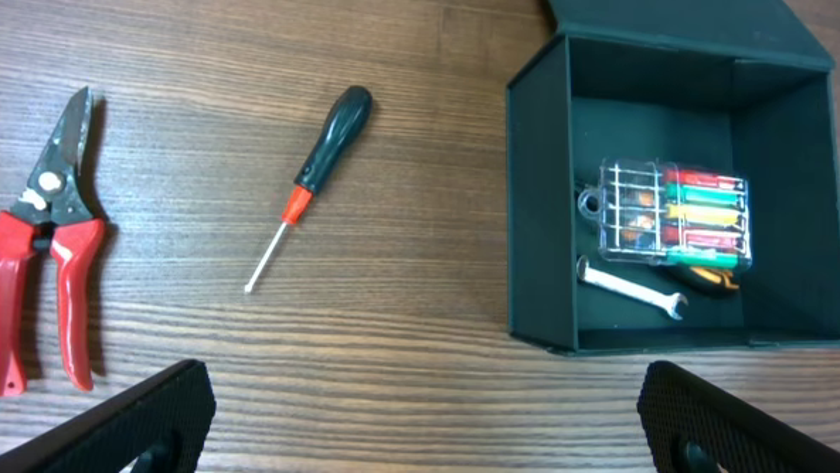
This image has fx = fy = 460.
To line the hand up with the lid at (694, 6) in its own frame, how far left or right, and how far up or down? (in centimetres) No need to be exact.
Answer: You'd move 18 centimetres to the right and 7 centimetres up.
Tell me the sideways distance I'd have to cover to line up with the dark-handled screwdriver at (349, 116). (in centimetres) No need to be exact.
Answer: It's 5 centimetres to the left.
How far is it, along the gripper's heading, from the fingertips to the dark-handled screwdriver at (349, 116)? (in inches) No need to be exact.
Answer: 8 inches from the fingertips.
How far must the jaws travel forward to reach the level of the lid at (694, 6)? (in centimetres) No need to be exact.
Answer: I'd say 26 centimetres.
